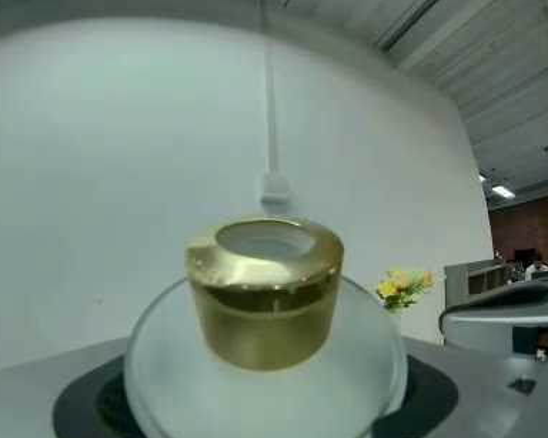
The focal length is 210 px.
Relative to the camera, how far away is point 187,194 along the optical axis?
1.991 feet

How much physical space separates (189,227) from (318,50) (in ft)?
3.62

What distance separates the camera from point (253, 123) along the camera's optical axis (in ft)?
2.41

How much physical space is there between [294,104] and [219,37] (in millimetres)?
456

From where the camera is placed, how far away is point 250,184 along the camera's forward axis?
68.5 cm

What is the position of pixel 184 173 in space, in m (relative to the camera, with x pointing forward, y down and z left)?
(0.615, -0.140, 0.269)

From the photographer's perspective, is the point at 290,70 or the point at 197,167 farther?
the point at 290,70

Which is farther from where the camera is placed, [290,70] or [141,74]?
[290,70]

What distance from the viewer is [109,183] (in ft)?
1.72

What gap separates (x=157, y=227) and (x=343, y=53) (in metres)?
1.31

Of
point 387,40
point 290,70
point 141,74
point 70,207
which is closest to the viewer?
point 70,207

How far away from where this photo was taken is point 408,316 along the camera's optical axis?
84.5cm

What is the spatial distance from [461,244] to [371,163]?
885 millimetres

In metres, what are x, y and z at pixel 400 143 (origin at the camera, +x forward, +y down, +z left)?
(1.040, -0.408, -0.678)

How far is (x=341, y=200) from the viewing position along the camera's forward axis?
31.83 inches

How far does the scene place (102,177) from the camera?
519 mm

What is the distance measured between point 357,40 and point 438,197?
3.703ft

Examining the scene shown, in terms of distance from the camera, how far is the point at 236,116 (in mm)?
715

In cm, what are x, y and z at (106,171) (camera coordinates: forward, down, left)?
(52.6, -14.2, 49.0)

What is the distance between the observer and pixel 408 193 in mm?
981

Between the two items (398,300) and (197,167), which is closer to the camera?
(398,300)

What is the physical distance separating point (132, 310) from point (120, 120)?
0.58 meters

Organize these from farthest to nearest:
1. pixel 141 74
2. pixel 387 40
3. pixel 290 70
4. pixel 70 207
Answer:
pixel 387 40, pixel 290 70, pixel 141 74, pixel 70 207
